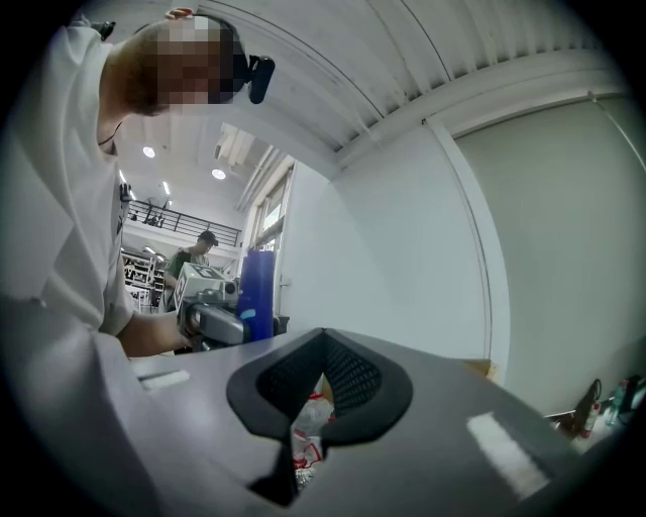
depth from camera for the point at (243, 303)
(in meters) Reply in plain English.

The estimated depth of the point at (243, 303) from the camera is 0.166 m.

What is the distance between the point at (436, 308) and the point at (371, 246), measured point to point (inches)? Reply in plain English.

The estimated distance from the point at (371, 246) to the point at (436, 308) is 24.2 in.

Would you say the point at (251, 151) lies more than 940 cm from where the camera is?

nope

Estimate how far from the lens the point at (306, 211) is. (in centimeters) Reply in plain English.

The estimated depth of the point at (306, 211) from the camera is 202.1 cm.

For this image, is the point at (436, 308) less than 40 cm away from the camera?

nope

